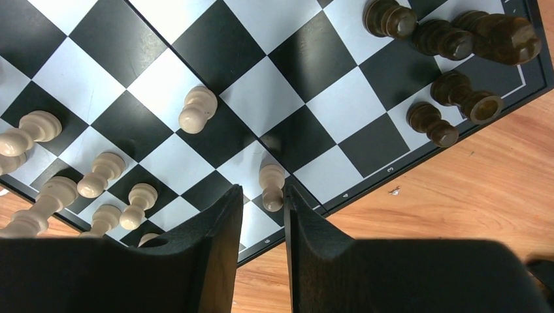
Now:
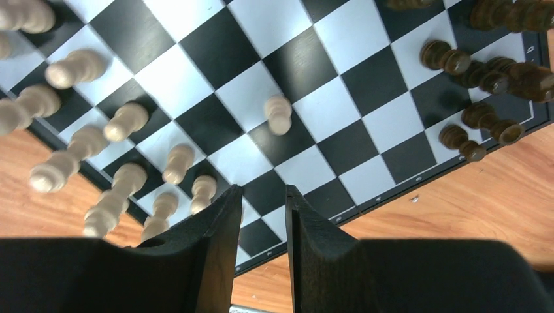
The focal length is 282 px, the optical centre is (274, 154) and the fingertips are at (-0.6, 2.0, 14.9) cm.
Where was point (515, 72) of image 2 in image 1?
[483, 27]
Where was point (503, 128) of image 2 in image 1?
[474, 102]
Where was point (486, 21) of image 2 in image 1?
out of view
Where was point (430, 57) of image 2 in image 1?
[372, 19]
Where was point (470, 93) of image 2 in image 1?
[437, 61]
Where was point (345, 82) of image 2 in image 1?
[275, 63]
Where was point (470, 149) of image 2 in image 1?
[437, 131]
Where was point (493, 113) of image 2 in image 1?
[467, 83]
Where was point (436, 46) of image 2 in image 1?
[378, 5]
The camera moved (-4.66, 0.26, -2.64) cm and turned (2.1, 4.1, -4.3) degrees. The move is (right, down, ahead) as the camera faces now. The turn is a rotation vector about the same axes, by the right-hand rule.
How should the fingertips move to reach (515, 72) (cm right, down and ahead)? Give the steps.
Same point in image 1: (483, 27)
Lens distortion: small
With the camera's turn undone = (483, 27) rotated by (-2.1, -4.1, 4.3) degrees = (458, 59)
Disparity in x = 458 - 515 = -57 px
Pixels from centre = 458 - 274 = 184 px
Depth = (focal length * move right - pixels from centre * move ahead) / disparity = (282 * (-4.66) - 184 * (-2.64)) / (-57) = (-1314.12 - (-485.76)) / (-57) = -828.36 / (-57) = 14.5 cm
Right of the camera: about 12.6 cm
Down from the camera: about -4.3 cm
From the fingertips = (right, down, depth) - fingertips = (12.6, -4.3, 14.5) - (-0.6, 2.0, 14.9) = (13.2, -6.3, -0.4) cm
Between the fingers? no
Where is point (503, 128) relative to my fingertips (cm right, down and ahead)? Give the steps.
Same point in image 1: (474, 102)
Lens distortion: small
With the camera's turn undone = (474, 102) rotated by (-2.1, -4.1, 4.3) degrees = (447, 128)
Disparity in x = 447 - 503 = -56 px
Pixels from centre = 447 - 274 = 173 px
Depth = (focal length * move right - pixels from centre * move ahead) / disparity = (282 * (-4.66) - 173 * (-2.64)) / (-56) = (-1314.12 - (-456.72)) / (-56) = -857.4 / (-56) = 15.3 cm
Right of the camera: about 12.6 cm
Down from the camera: about -1.5 cm
From the fingertips = (right, down, depth) - fingertips = (12.6, -1.5, 15.3) - (-0.6, 2.0, 14.9) = (13.2, -3.5, 0.4) cm
Between the fingers? no
